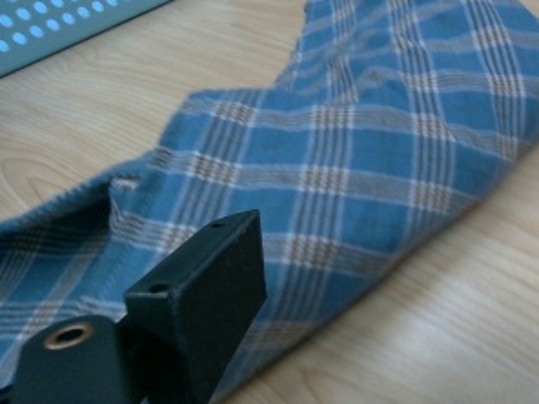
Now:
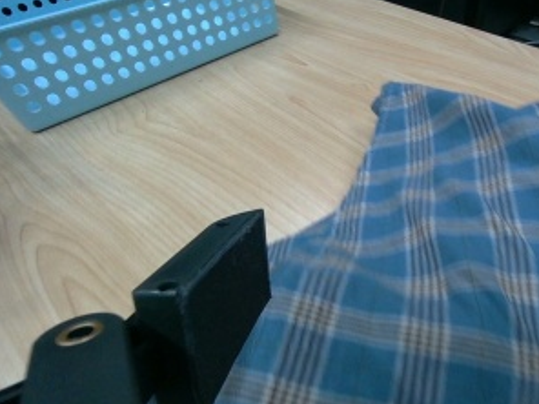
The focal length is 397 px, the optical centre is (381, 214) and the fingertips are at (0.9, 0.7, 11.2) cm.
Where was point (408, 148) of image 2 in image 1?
[335, 26]
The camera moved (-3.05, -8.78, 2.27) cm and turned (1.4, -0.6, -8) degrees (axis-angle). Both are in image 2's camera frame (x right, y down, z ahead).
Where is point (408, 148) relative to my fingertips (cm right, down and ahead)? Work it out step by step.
Match in image 1: (335, 26)
Lens distortion: small
Without the rotation = (335, 26) rotated by (-1.4, 0.6, 8) degrees = (365, 34)
Parallax in y = 34 - 148 = -114 px
Pixels from centre = 34 - 214 = -180 px
Depth = (focal length · move down - pixels from centre · move ahead) / parallax = (397 · (-8.78) - (-180) · 2.27) / (-114) = (-3485.66 - (-408.6)) / (-114) = -3077.06 / (-114) = 27.0 cm
Right of the camera = (x - centre x) · depth / focal length = (408 - 381) · 27.0 / 397 = 1.8 cm
Down from the camera = (y - centre y) · depth / focal length = (148 - 214) · 27.0 / 397 = -4.5 cm
Offset = (right, down, depth) - fingertips = (1.8, -4.5, 27.0) - (0.9, 0.7, 11.2) = (0.9, -5.2, 15.8) cm
Would closing now pinch that exact spot? no
